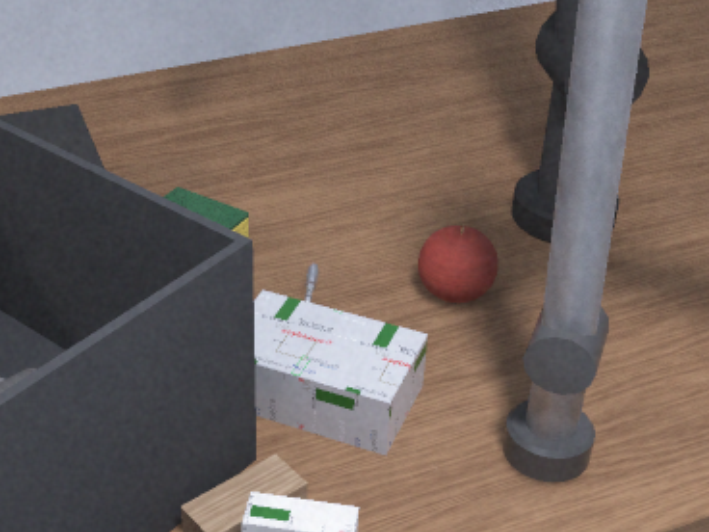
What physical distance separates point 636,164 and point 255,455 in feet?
2.141

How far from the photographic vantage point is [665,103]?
1492mm

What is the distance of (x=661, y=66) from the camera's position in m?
1.581

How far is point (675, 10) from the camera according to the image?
5.707 feet

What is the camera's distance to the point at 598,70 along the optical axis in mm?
741

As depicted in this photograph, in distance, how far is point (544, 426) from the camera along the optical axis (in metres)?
0.917

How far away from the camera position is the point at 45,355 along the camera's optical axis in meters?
1.032

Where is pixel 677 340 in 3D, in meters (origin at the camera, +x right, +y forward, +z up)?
(0.303, 1.093, -0.070)

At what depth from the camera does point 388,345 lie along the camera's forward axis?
973 millimetres

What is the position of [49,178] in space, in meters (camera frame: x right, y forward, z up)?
(-0.251, 0.925, 0.072)

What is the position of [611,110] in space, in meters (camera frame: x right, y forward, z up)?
(0.167, 0.756, 0.101)

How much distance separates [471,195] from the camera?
50.87 inches

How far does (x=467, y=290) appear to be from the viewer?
3.578 feet
